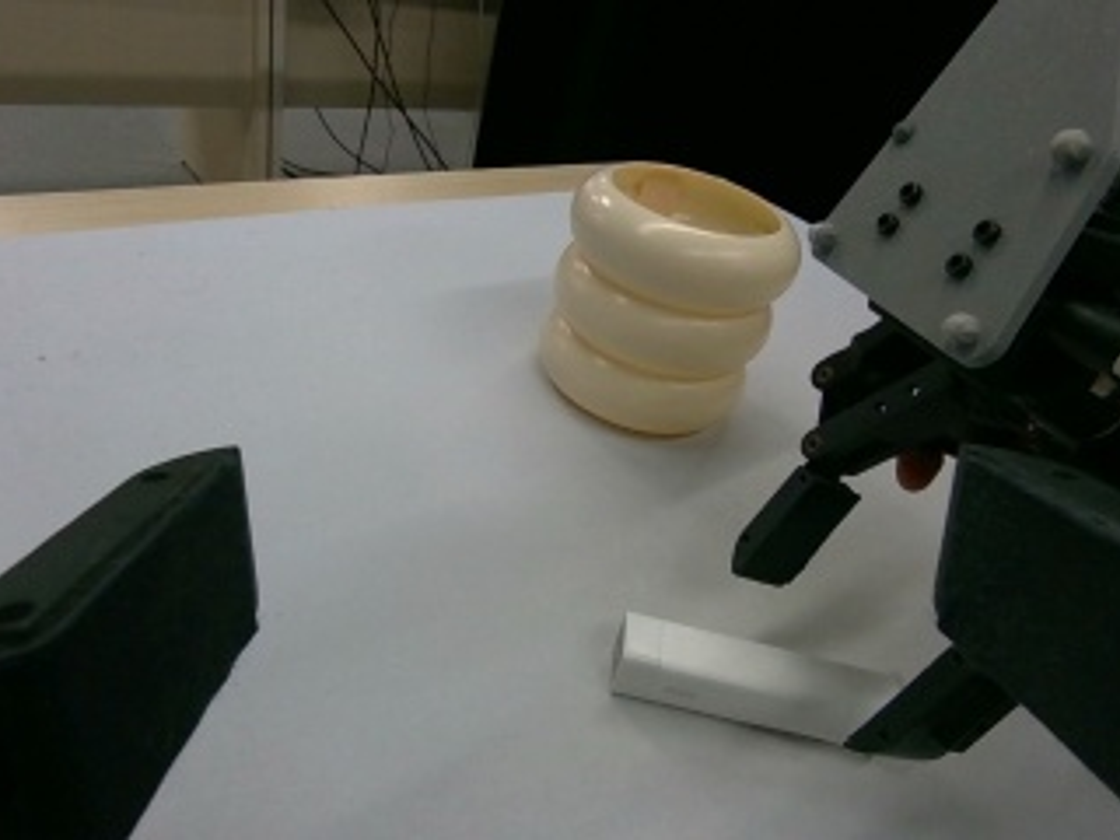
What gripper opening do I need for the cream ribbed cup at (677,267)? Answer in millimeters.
97 millimeters

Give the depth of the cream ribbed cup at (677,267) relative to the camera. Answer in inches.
11.9 inches

